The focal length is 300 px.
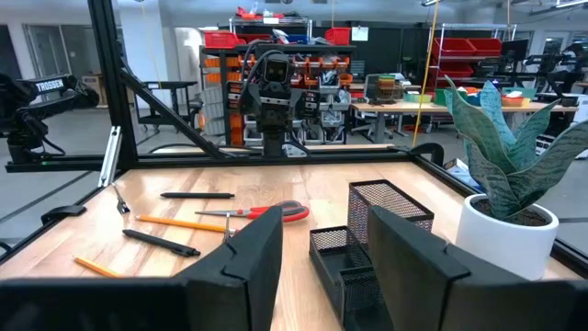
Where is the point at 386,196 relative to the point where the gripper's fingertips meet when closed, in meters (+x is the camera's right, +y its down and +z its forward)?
(0.100, 0.017, 0.250)

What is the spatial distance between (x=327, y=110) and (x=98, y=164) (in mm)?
1758

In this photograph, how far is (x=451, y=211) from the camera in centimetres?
51.7

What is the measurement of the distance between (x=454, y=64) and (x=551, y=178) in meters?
4.650

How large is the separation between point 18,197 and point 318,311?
10.602 feet

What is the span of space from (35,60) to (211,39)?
12.925ft

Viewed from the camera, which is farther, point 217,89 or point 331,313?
point 217,89

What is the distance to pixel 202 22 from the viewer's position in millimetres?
4489

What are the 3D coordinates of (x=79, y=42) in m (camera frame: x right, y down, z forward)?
(-3.340, -1.926, 4.547)

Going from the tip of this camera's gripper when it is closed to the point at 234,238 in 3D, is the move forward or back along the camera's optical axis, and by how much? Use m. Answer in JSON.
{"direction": "back", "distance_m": 0.032}

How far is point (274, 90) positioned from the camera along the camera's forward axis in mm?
579

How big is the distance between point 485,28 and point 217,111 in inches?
166.54

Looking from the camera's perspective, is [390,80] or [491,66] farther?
[491,66]

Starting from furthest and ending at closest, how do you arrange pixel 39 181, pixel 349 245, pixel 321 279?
1. pixel 39 181
2. pixel 349 245
3. pixel 321 279

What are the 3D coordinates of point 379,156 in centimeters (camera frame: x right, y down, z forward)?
(21.9, -2.7, 77.0)

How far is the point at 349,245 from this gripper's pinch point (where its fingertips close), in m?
0.291

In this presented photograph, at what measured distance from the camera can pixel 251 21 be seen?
3.304m

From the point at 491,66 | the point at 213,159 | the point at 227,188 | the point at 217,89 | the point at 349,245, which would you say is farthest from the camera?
the point at 491,66

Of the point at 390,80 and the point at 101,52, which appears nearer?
the point at 101,52

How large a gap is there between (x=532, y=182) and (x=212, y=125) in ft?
8.450

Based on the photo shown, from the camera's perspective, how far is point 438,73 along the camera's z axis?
13.898 feet

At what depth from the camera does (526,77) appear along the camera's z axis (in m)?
3.424

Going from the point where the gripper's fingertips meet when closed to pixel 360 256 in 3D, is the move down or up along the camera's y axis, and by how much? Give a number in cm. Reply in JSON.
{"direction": "down", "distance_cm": 8.8}

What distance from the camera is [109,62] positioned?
63.3 centimetres

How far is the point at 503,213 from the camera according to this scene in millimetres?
350

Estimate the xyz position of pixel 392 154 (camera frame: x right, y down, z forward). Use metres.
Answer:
(0.257, -0.035, 0.782)

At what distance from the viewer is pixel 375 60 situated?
4234mm
